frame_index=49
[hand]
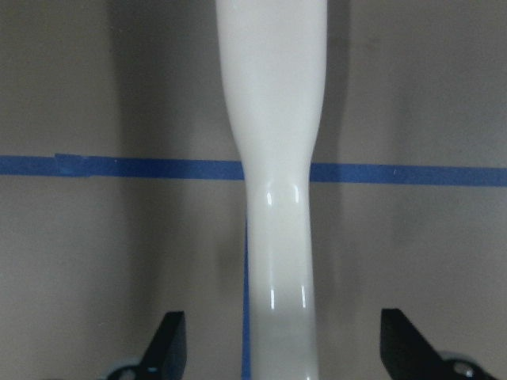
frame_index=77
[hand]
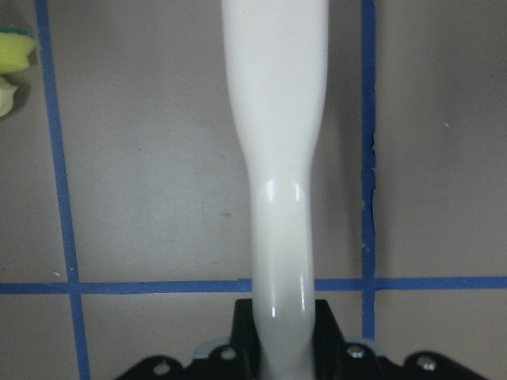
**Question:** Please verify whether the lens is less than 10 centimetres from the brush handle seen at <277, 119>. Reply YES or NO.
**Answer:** NO

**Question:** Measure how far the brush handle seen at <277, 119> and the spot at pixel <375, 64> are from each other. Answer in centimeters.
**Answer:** 16.2

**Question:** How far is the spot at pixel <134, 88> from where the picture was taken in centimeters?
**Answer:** 27.6

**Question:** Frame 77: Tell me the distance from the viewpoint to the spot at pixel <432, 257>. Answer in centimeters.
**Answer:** 27.8

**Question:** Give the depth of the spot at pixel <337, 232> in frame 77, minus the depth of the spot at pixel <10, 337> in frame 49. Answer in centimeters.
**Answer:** 7.4

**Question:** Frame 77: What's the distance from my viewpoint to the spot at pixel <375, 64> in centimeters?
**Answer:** 26.0

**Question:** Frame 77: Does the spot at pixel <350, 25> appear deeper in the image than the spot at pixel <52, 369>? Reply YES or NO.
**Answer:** NO

